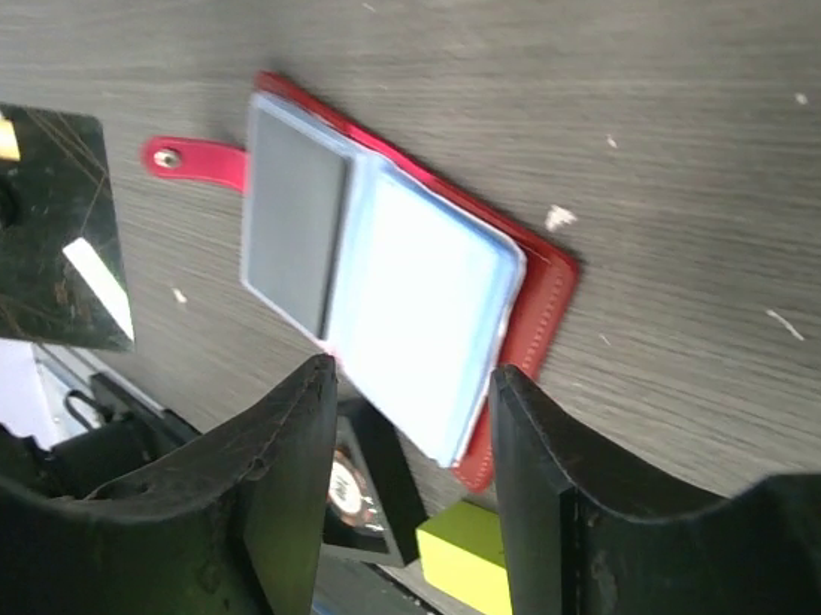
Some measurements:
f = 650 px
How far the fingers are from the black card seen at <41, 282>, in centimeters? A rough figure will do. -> 12 centimetres
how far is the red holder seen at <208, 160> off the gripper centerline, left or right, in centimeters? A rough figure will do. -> 10 centimetres to the left
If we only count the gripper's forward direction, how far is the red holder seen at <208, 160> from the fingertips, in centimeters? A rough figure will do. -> 16 centimetres
